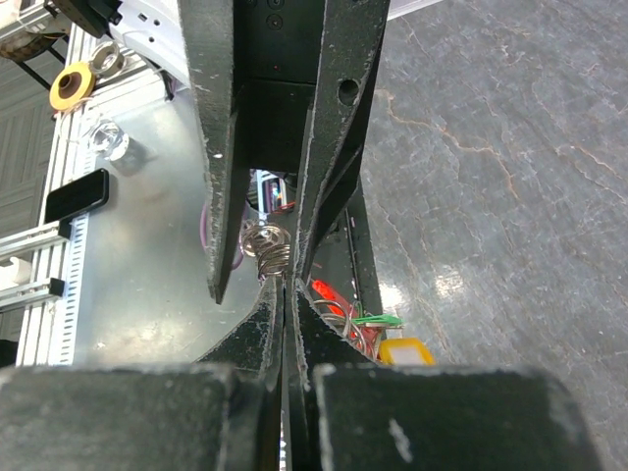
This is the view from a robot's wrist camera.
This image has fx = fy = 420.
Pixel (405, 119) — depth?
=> I'd estimate 612 mm.
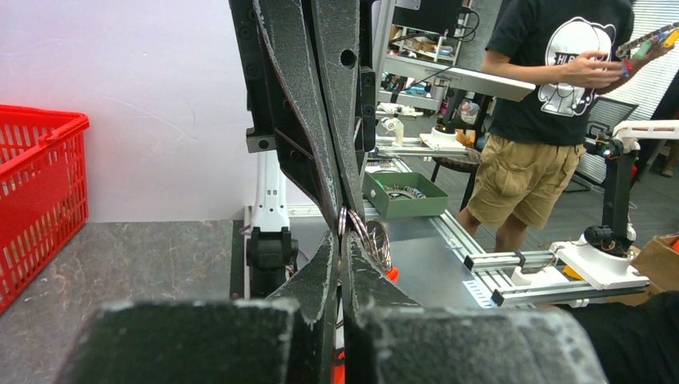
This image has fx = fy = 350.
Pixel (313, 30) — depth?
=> I'd estimate 159 mm.
